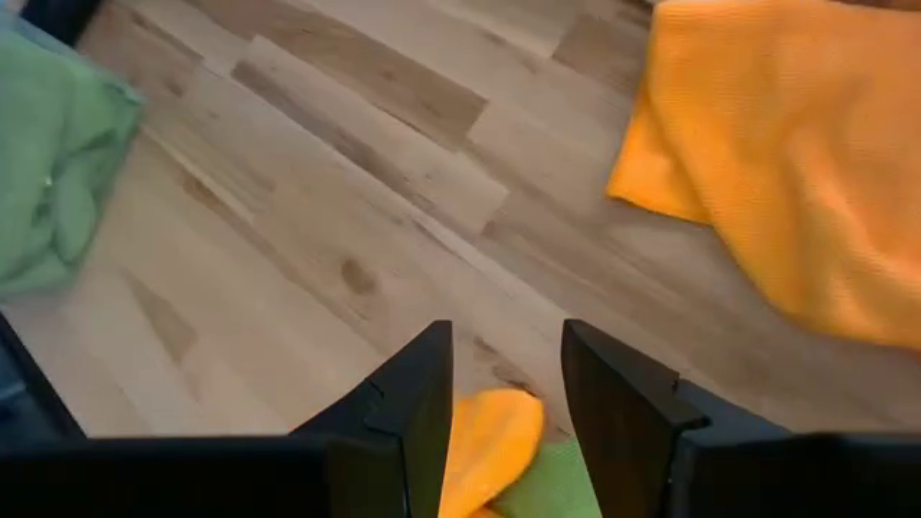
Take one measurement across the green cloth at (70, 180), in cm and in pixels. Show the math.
True size: about 19.6 cm
Edges: (70, 53), (70, 278)
Size in pixels = 278 - 53 = 225 px
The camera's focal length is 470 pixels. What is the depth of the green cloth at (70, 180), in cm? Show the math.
Distance = focal length * true size / size in pixels = 470 * 19.6 / 225 = 40.9 cm
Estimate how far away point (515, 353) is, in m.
0.29
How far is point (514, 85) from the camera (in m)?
0.32
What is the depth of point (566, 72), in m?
0.31
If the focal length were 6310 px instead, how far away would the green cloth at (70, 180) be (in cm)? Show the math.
Distance = focal length * true size / size in pixels = 6310 * 19.6 / 225 = 549.7 cm
